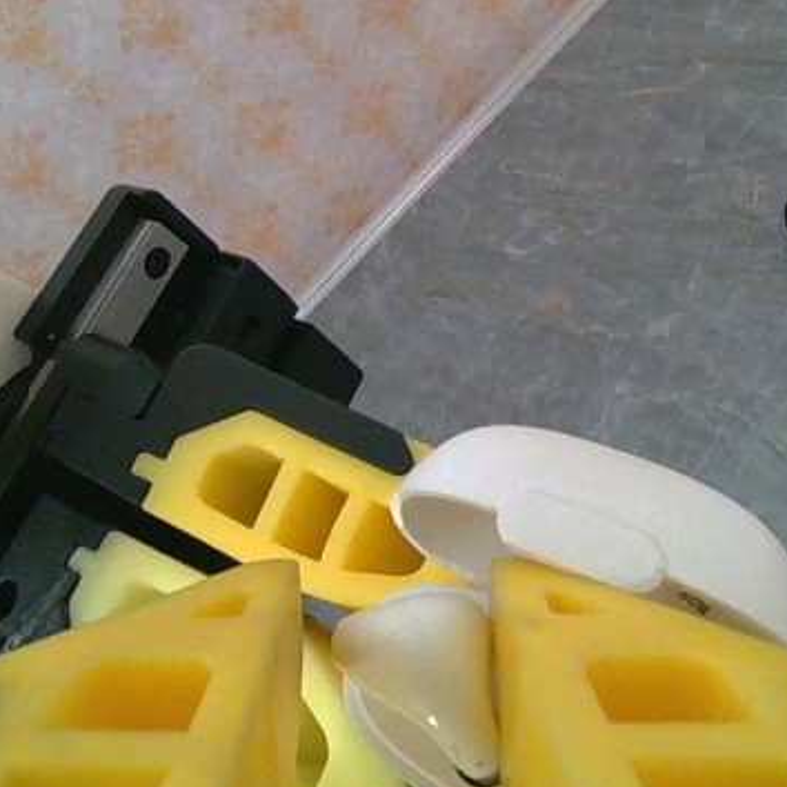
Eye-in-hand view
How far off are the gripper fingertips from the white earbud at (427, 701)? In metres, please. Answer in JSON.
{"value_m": 0.011}
